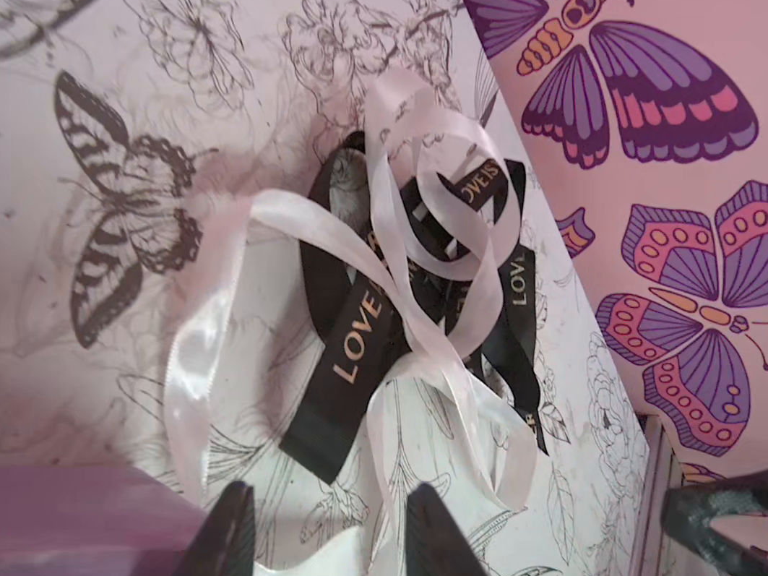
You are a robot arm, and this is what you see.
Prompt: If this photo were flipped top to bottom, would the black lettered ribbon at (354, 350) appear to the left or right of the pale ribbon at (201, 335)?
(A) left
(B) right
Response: (B) right

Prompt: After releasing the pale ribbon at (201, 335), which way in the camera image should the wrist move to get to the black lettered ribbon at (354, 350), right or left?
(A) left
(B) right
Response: (B) right

